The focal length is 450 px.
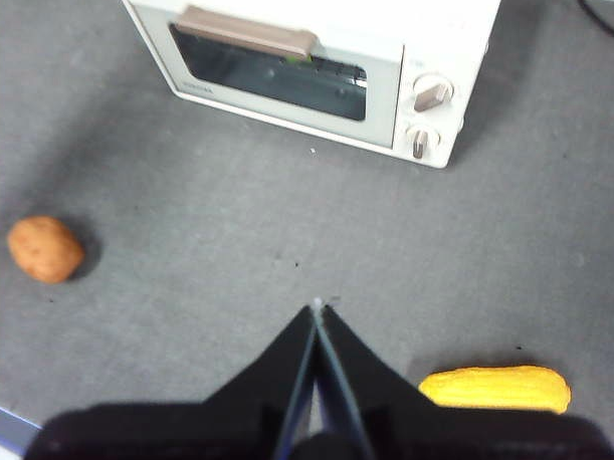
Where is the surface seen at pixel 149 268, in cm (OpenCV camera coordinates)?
(-18.3, 4.5, 53.3)

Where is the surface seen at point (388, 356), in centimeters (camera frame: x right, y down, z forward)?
(8.5, 13.1, 47.0)

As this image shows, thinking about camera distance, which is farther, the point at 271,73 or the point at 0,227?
the point at 0,227

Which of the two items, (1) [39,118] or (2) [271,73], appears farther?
(1) [39,118]

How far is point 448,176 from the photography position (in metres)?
0.545

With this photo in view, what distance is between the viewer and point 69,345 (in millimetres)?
506

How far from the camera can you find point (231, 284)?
516 millimetres

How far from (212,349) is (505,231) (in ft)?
1.153

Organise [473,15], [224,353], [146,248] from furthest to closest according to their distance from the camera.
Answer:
[146,248] > [224,353] > [473,15]

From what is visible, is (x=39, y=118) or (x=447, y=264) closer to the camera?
(x=447, y=264)

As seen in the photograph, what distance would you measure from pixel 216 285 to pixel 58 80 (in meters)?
0.402

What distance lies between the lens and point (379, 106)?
1.534 feet

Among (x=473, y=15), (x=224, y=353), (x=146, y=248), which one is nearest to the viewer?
(x=473, y=15)

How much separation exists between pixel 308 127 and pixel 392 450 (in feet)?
1.713

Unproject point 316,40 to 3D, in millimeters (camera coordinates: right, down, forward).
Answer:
(8, -171, 408)

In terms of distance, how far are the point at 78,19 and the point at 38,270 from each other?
432 mm

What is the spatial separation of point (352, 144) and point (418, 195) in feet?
0.332

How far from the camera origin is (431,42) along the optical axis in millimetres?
368

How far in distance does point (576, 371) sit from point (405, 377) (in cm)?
16.9

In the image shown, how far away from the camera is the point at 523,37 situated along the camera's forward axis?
0.619 meters

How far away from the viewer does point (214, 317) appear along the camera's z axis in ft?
1.651

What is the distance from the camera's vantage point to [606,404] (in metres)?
0.433

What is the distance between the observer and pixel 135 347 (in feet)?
1.638
